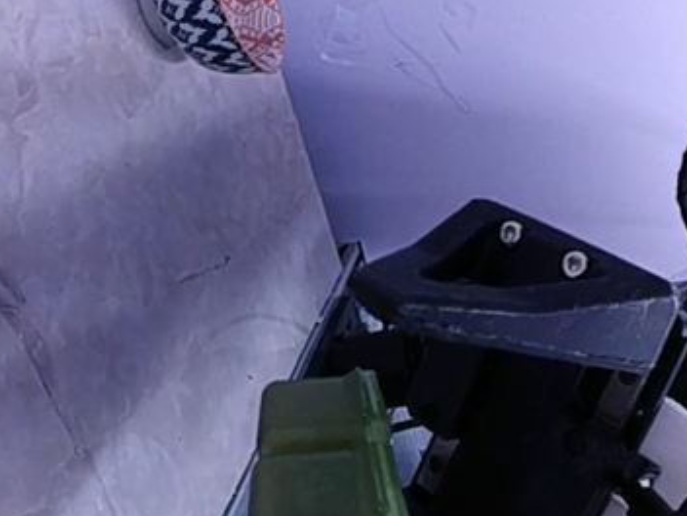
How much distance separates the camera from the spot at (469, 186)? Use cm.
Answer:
70 cm.
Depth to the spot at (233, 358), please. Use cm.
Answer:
38 cm.
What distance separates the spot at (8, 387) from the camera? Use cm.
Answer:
21 cm.
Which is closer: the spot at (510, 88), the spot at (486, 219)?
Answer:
The spot at (486, 219).
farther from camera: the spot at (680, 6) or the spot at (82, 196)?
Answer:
The spot at (680, 6).
